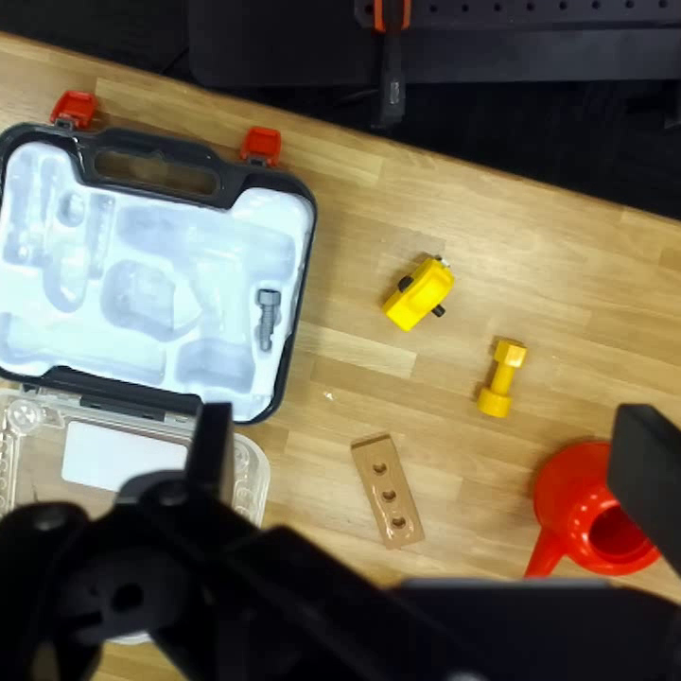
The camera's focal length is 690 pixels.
To pick up the yellow tape measure, how wide is it across? (in millimetres)
46
distance from the yellow bolt at (500, 382) to the grey bolt at (268, 316)? (in millimetres)
219
How far away does the grey bolt at (268, 316) sit from the point where this was shot? (in millimetres)
604
Check which of the yellow tape measure and the flat white rectangle is farther from the camera.
flat white rectangle
Estimate, in the real 3D scene, the distance from the red can at (568, 483) to the box at (144, 293). (in millimetres)
414
